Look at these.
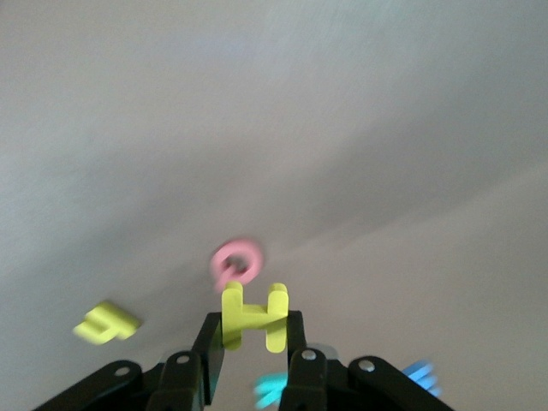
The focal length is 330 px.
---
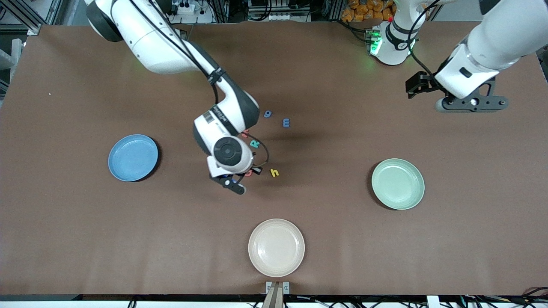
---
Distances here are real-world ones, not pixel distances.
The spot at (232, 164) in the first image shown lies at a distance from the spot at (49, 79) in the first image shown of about five inches.
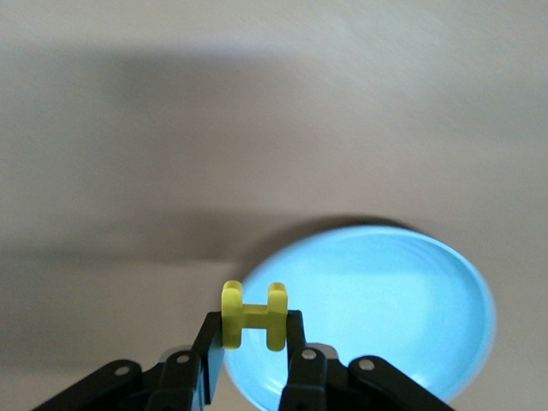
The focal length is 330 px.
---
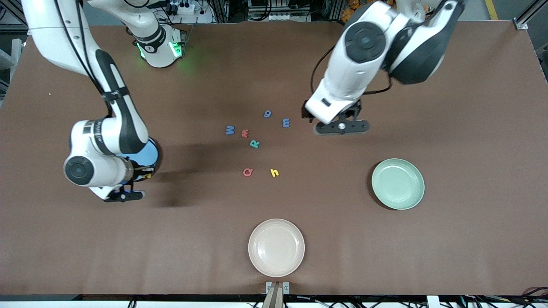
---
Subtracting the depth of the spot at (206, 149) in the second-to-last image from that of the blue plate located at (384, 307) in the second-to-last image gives two inches.
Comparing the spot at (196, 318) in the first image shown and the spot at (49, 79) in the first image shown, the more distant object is the spot at (196, 318) in the first image shown.
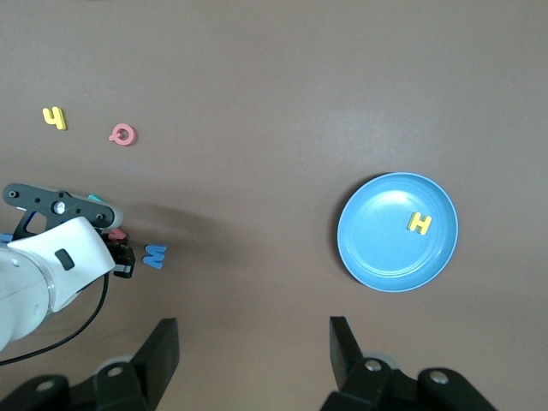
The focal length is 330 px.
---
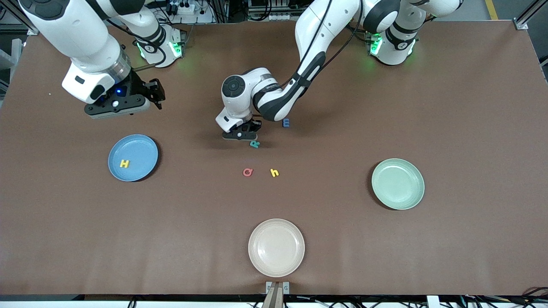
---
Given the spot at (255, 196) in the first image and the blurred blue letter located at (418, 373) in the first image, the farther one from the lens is the blurred blue letter located at (418, 373) in the first image.
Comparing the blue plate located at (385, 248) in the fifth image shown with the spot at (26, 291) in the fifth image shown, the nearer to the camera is the spot at (26, 291) in the fifth image shown.
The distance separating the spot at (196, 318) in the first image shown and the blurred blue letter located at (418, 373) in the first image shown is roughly eight inches.
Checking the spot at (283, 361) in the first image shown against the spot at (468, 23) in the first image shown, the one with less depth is the spot at (468, 23) in the first image shown.
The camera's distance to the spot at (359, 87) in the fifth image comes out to twenty inches.
